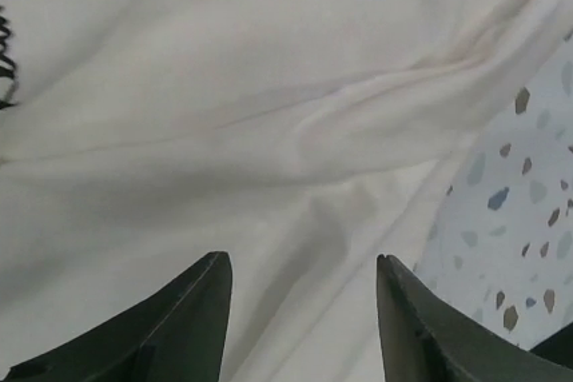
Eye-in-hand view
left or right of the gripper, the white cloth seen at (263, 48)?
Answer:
left
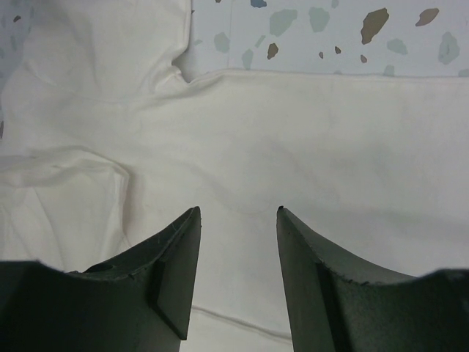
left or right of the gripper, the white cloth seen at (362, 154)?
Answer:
right
